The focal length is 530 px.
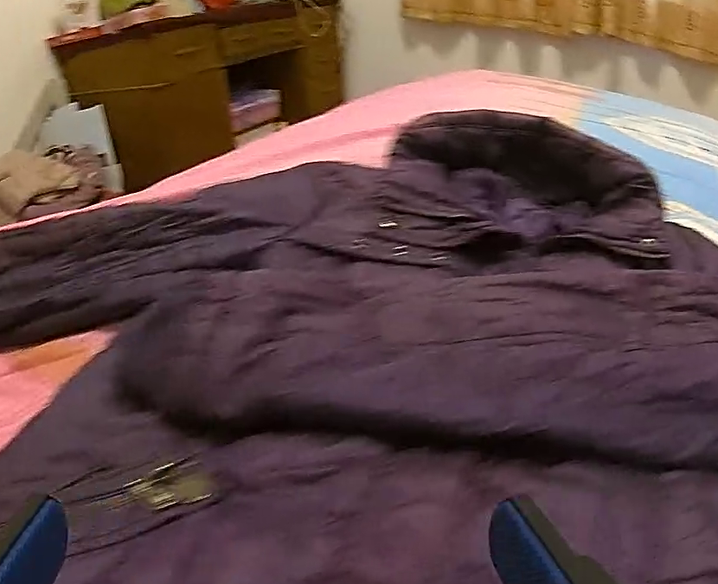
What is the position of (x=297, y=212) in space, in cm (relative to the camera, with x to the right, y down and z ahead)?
(-4.6, -6.1, 40.1)

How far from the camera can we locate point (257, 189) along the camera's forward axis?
412mm

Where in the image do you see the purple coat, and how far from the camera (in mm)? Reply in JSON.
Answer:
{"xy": [358, 575], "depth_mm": 178}

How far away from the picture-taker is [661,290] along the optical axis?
32.8 centimetres

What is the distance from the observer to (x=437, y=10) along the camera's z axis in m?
2.011

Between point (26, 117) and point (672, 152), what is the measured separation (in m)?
1.979

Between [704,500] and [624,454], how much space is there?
48mm

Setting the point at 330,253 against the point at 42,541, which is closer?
the point at 42,541

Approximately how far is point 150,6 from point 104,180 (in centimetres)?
63.8

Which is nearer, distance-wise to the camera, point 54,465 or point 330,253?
point 54,465

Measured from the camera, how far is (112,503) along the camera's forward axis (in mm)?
199

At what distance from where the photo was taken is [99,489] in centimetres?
20.3

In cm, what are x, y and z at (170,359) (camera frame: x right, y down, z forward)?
(-10.2, 3.6, 27.4)

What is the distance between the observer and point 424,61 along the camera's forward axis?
222.8 centimetres

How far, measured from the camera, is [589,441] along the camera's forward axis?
227 millimetres

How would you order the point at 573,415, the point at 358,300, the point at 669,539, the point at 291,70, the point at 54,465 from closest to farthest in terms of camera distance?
the point at 669,539
the point at 54,465
the point at 573,415
the point at 358,300
the point at 291,70

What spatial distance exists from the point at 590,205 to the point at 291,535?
14.99 inches

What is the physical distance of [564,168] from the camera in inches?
18.57
